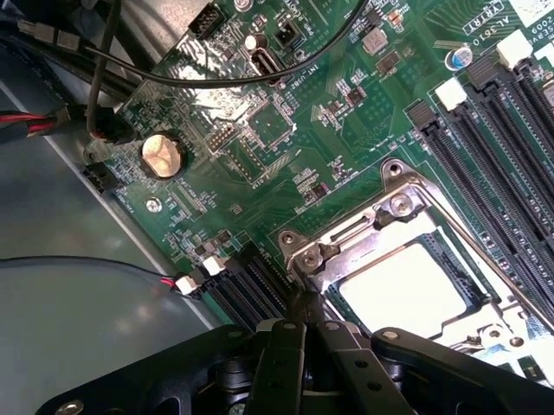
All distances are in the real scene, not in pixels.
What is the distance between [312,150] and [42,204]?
0.12m

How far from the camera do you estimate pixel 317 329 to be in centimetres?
11.0

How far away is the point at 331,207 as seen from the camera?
15.1cm

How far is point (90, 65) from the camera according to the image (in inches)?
6.37

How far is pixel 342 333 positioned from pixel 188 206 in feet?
0.33

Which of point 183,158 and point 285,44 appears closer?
point 285,44

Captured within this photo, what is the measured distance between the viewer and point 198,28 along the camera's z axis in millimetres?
136

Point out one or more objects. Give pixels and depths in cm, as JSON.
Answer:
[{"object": "cpu", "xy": [402, 282], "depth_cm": 14.6}, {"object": "motherboard socket", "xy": [393, 203], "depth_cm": 13.7}, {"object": "coin battery", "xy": [163, 155], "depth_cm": 15.7}]

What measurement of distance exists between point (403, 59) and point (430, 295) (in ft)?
0.32

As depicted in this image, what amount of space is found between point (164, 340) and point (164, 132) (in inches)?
3.80

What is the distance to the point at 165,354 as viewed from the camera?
0.09 metres

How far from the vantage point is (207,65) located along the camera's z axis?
0.14 m

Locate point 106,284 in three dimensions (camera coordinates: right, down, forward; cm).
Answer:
(-7.6, 3.3, 15.1)

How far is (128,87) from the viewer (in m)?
0.17

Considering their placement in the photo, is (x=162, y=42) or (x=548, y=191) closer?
(x=548, y=191)

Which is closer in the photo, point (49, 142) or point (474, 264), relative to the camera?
point (474, 264)

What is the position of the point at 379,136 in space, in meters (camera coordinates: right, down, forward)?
(0.041, -0.030, 0.136)

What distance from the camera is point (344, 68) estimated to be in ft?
0.43
